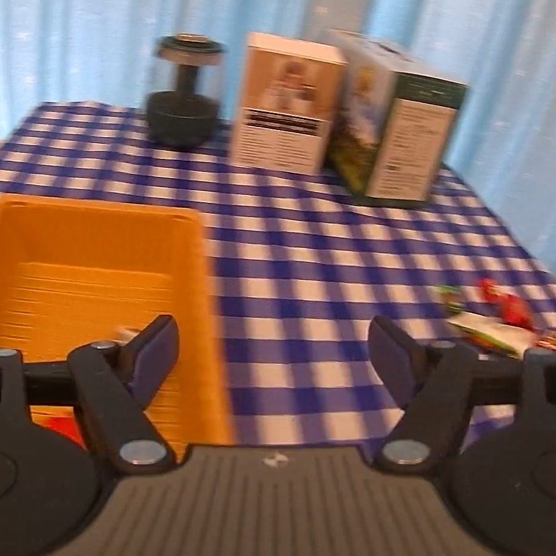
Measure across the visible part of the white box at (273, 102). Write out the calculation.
Actual size ≈ 13.9 cm
Edges: (240, 97), (335, 112)
Size in the image = sqrt((335 - 240)^2 + (112 - 97)^2) = 96 px
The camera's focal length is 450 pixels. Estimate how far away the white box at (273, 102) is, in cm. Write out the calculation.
Distance = focal length * actual size / size in the image = 450 * 13.9 / 96 = 65.2 cm
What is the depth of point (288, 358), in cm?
39.3
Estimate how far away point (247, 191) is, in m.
0.618
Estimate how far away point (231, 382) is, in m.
0.360
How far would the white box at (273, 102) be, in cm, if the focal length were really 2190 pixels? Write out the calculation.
Distance = focal length * actual size / size in the image = 2190 * 13.9 / 96 = 317.1 cm
